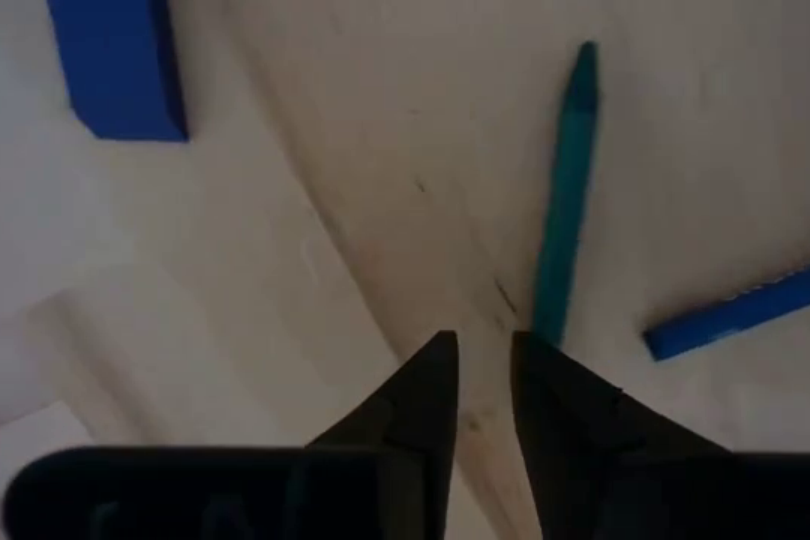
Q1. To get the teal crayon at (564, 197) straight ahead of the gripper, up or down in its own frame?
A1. up

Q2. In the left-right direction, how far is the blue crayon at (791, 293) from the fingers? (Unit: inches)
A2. 2.5 right

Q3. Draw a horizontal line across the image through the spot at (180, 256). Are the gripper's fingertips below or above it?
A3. Below

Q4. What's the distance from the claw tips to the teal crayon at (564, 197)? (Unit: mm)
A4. 39

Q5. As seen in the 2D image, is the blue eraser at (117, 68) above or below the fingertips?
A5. Above

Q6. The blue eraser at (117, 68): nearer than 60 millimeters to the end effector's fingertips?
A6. No

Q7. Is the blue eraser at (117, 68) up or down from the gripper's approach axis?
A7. up

